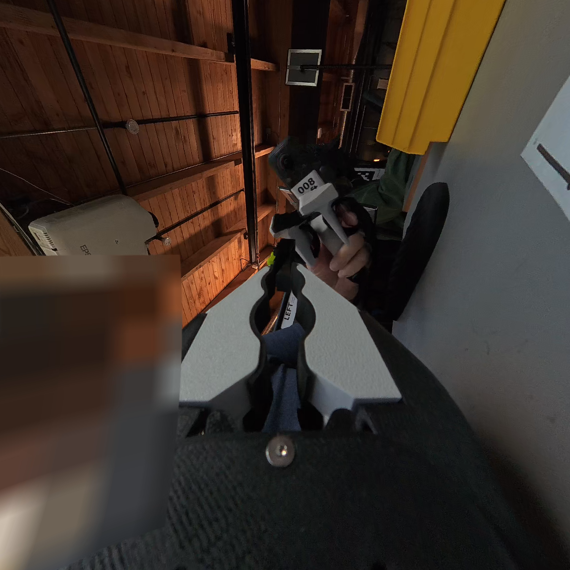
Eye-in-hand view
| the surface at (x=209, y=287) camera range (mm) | 4558 |
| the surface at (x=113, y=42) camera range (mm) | 1969 |
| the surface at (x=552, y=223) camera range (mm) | 93 |
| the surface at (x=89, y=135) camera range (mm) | 2204 |
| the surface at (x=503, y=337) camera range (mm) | 102 |
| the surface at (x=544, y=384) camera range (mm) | 75 |
